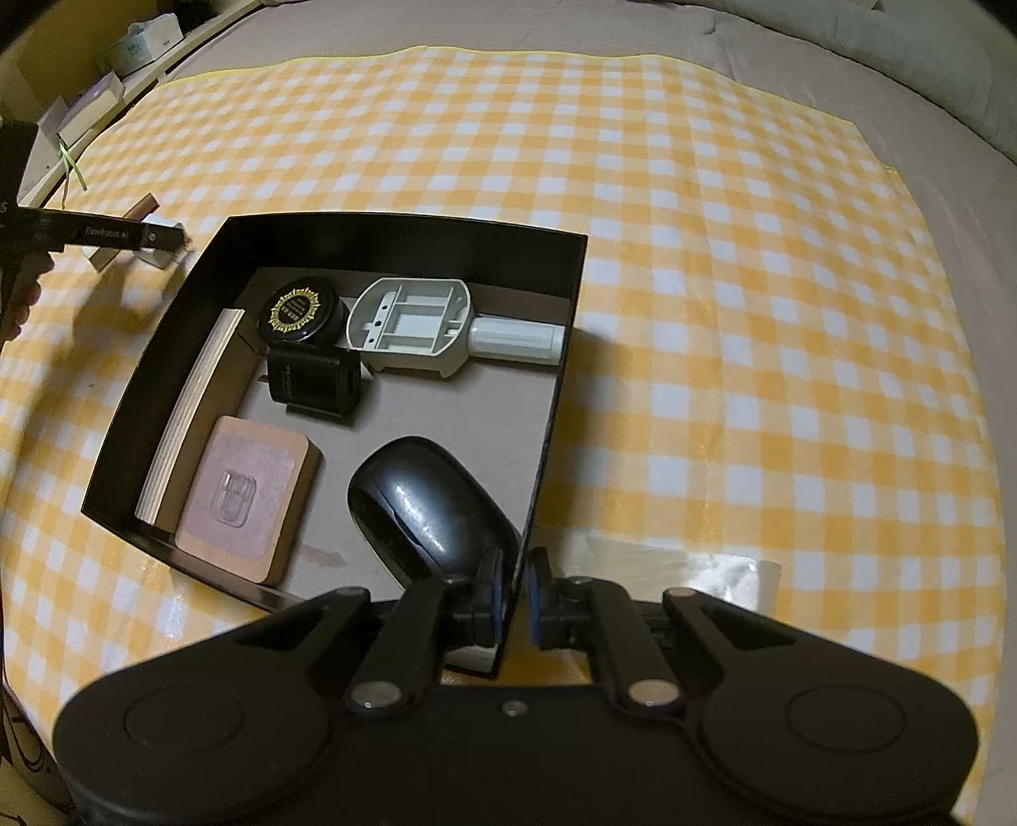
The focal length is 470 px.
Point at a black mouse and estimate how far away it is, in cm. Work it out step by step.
Pixel: (418, 506)
Endpoints: (381, 559), (478, 483)
Size in the image = √((478 - 381)² + (559 - 483)²) = 123 px
Real size ≈ 5.1 cm
Depth = focal length × real size / size in the image = 470 × 5.1 / 123 = 19.5 cm
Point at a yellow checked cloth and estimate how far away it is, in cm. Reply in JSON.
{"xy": [771, 391], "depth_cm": 23.1}
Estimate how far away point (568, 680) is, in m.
0.179
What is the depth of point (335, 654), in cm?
6.6
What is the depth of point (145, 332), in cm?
25.6
